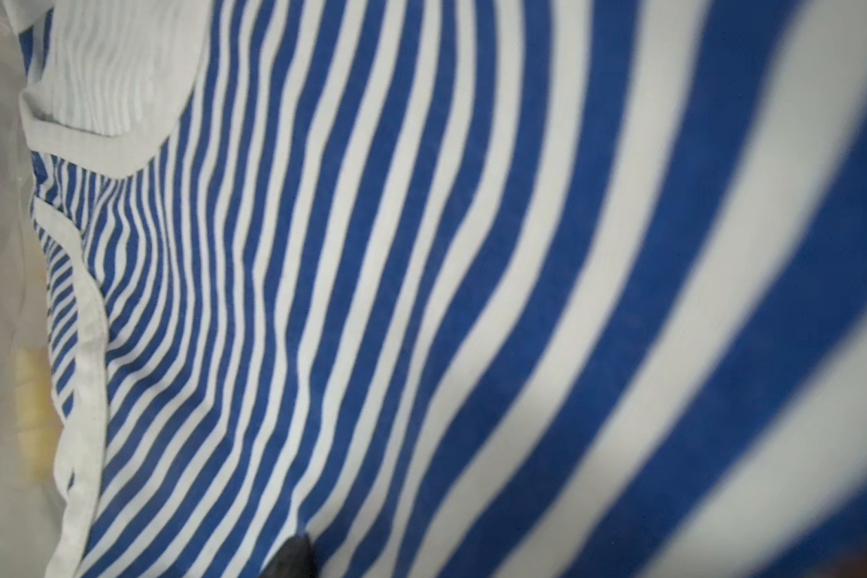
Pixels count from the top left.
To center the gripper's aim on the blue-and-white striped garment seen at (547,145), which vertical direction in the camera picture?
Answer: Up
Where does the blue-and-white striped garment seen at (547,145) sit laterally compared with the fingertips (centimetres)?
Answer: 1.4 cm to the right
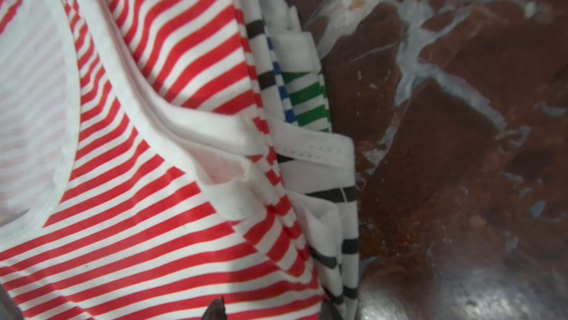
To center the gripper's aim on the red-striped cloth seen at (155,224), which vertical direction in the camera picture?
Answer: Up
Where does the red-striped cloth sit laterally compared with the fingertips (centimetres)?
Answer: 5.7 cm to the left
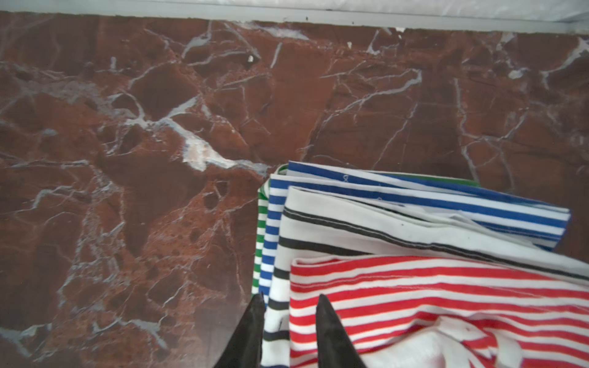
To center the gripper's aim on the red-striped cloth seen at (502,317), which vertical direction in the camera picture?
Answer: Down
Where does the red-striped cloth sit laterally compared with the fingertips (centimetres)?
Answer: 12.3 cm to the right
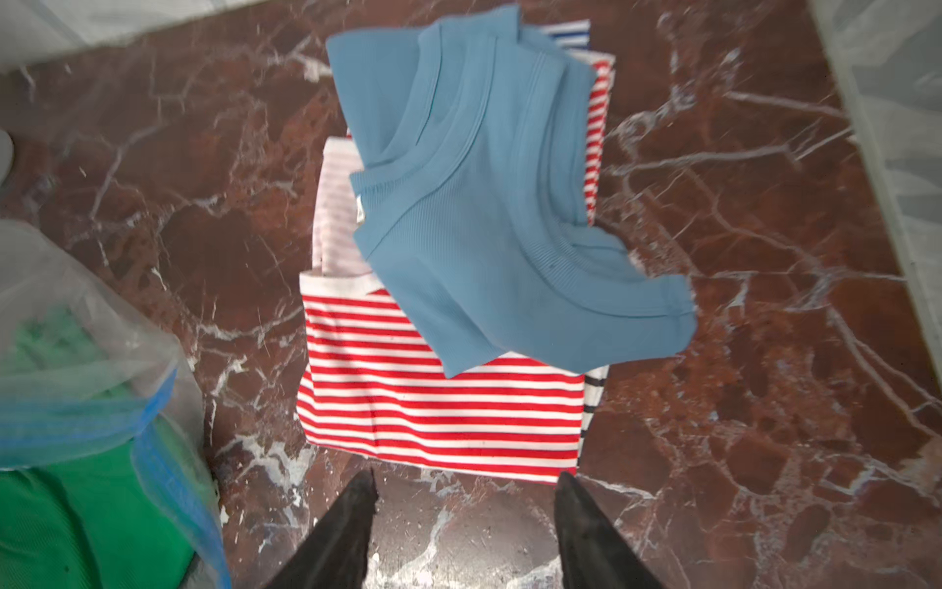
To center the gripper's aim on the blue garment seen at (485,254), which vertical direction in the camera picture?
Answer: Up
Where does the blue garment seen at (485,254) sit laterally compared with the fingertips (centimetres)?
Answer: 1.4 cm to the right
